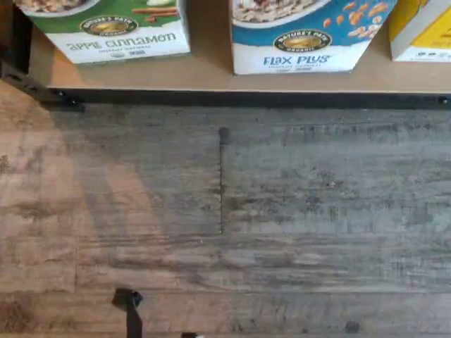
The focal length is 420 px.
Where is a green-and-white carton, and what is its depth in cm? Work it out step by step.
Pixel: (93, 31)
Edges: (43, 31), (187, 31)
Size in pixels = 187 − 43 = 144 px
Physical size ≈ 12.9 cm
Distance = focal length × physical size ÷ size in pixels = 420 × 12.9 ÷ 144 = 37.6 cm
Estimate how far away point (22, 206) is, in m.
0.531
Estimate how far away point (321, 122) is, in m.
0.526
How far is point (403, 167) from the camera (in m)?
0.519
